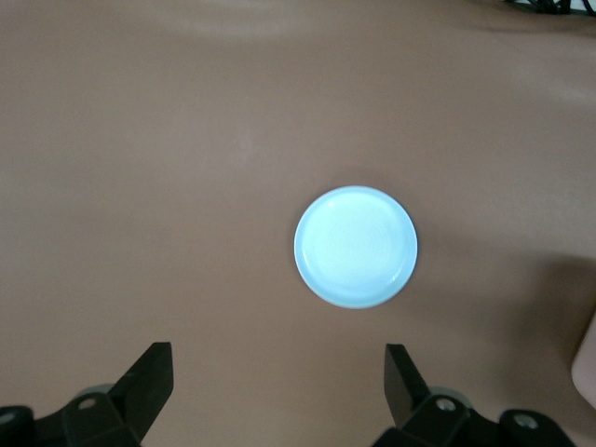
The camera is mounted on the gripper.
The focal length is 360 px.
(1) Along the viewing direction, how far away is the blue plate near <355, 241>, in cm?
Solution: The blue plate near <355, 241> is at a depth of 55.8 cm.
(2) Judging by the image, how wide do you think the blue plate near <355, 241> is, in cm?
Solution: For the blue plate near <355, 241>, the width is 18.4 cm.
